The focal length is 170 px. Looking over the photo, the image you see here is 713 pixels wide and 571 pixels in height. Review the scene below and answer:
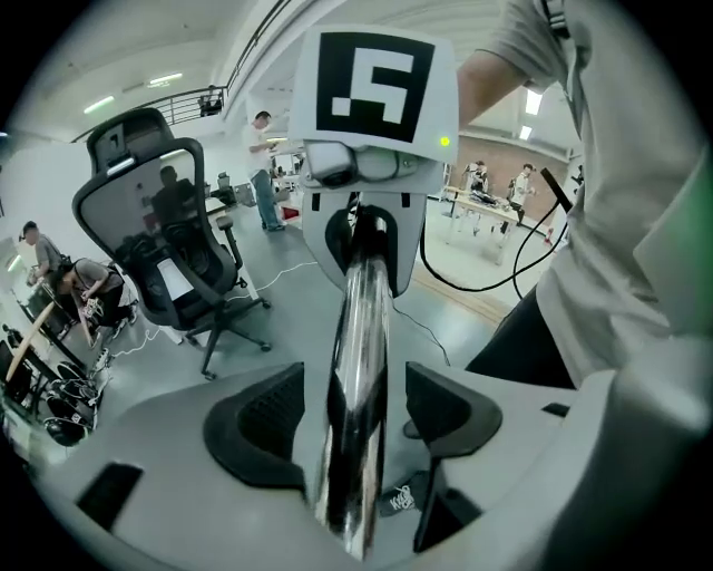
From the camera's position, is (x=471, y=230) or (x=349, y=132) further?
(x=471, y=230)

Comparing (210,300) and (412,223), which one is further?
(210,300)

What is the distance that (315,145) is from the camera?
0.08 metres

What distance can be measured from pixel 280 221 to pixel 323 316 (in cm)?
208.4

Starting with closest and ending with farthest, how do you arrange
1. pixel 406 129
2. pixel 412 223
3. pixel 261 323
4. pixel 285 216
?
1. pixel 406 129
2. pixel 412 223
3. pixel 261 323
4. pixel 285 216

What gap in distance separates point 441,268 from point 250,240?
2747 millimetres

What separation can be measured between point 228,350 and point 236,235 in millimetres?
2385

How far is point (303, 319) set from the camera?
112.6 cm

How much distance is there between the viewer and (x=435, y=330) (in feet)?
3.59

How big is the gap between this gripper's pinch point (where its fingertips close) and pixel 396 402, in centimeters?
85.8

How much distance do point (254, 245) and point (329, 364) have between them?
2008 mm

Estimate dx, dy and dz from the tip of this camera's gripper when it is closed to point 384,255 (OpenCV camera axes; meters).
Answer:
(0.016, -0.077, 0.035)

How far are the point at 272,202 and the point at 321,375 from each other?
2435 millimetres

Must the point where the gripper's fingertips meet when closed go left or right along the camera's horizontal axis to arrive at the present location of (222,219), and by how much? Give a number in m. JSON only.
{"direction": "left", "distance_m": 0.758}

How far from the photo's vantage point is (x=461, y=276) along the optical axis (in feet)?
6.21

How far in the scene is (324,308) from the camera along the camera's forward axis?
3.966ft

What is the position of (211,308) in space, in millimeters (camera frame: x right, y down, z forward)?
(-659, 113, 618)

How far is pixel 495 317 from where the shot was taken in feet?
3.94

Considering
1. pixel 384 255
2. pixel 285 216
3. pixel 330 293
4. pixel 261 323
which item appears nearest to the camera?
pixel 384 255

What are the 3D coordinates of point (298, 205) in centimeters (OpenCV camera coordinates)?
(-91.5, -120.7, 240.5)

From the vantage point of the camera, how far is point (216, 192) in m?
3.85

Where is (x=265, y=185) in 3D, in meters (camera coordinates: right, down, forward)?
(-1.286, -1.379, 2.013)

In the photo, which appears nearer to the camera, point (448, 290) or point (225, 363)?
point (225, 363)

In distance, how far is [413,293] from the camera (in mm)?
1389

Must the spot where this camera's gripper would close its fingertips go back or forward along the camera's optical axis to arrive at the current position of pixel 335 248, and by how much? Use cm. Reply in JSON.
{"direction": "forward", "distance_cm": 3.5}

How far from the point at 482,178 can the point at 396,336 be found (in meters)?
3.54

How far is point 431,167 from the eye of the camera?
0.10 m
